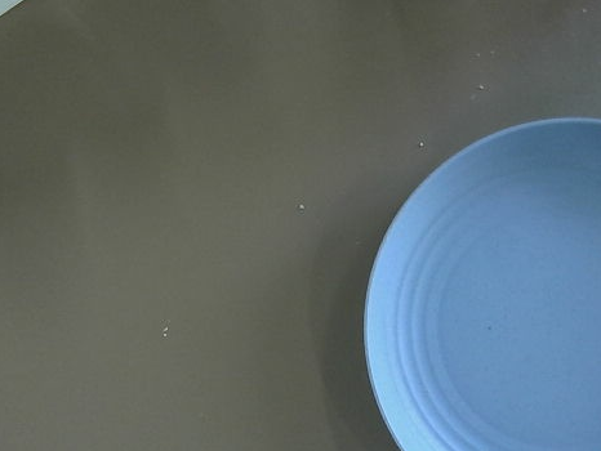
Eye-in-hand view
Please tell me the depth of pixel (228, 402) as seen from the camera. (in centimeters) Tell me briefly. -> In this image, the depth of pixel (228, 402) is roughly 33.5 centimeters.
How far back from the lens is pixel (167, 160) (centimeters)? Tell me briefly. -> From the viewpoint of this photo, pixel (167, 160) is 35.1 centimeters away.
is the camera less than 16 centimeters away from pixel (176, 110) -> No
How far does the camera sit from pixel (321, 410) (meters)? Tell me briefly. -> In this image, the depth of pixel (321, 410) is roughly 0.335 meters.
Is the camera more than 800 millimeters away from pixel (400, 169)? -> No
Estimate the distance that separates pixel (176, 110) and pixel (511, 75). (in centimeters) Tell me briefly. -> From pixel (176, 110) to pixel (511, 75) it is 19.7 centimeters.
